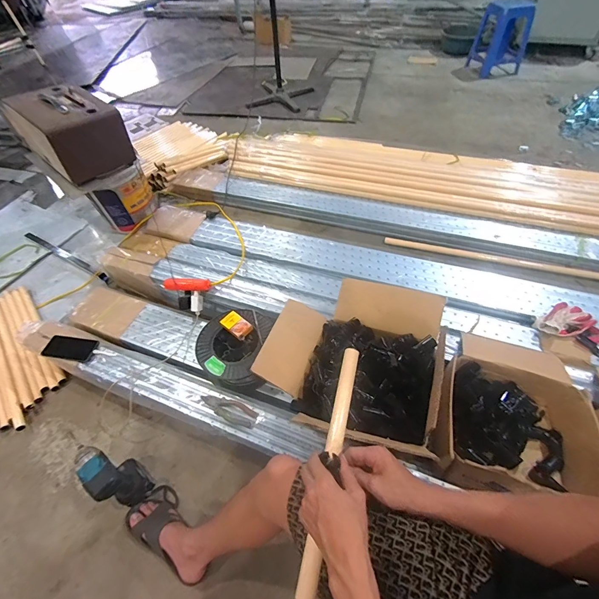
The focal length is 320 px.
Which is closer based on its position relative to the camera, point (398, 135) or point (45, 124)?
point (45, 124)

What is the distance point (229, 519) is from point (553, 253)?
1414 millimetres

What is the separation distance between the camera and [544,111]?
2050mm

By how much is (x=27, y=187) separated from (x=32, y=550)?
6.573 feet

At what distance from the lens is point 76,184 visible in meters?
1.313

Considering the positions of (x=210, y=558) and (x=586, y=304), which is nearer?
(x=210, y=558)

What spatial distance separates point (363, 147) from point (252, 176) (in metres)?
0.671

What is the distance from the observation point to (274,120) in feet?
7.362

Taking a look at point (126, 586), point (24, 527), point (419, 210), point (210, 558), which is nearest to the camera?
point (210, 558)

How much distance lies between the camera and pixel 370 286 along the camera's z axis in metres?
0.955

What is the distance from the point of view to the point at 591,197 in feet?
4.356

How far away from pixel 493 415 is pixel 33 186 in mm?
2600

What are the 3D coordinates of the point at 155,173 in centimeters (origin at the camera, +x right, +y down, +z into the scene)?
(-77.8, -68.5, 175.3)

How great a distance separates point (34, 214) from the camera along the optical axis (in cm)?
177.9

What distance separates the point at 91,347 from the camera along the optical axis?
3.472 feet

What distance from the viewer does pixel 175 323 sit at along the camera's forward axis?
1.179 meters

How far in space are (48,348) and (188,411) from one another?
51.8 centimetres

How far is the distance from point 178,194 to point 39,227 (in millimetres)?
712

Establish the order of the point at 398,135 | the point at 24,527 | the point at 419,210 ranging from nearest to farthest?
the point at 24,527 < the point at 419,210 < the point at 398,135

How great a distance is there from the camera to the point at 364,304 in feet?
3.127

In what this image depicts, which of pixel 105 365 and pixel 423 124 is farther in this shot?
pixel 423 124

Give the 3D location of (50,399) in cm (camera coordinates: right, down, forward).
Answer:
(-84.7, 34.1, 111.8)

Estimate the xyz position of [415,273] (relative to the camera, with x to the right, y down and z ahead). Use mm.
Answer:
(447, -102, 1237)
